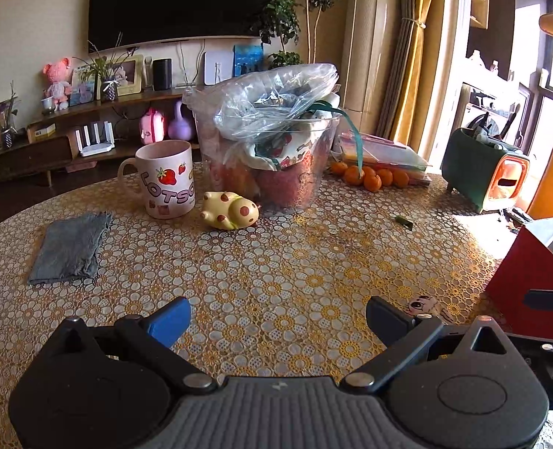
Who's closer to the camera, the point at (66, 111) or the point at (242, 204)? the point at (242, 204)
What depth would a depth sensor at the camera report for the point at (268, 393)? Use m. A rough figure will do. 0.05 metres
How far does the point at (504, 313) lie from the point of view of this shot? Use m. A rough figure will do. 0.25 metres
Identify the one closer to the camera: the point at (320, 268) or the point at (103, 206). the point at (320, 268)
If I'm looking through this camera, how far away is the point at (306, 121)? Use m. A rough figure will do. 0.37 metres
